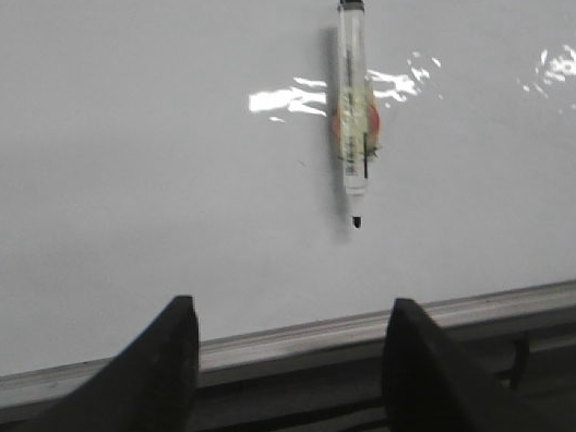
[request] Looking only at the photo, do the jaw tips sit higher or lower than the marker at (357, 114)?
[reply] lower
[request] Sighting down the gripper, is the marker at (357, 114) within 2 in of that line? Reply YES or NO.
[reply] YES
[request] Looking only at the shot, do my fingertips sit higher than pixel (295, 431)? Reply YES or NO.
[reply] YES
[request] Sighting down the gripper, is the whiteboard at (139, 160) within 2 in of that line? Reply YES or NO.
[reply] NO
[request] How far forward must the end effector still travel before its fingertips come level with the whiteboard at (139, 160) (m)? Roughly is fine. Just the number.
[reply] 0.21
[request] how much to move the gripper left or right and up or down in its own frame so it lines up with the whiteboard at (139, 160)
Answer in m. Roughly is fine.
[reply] left 0.09, down 0.03
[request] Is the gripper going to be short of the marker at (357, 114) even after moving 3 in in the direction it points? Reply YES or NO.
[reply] YES
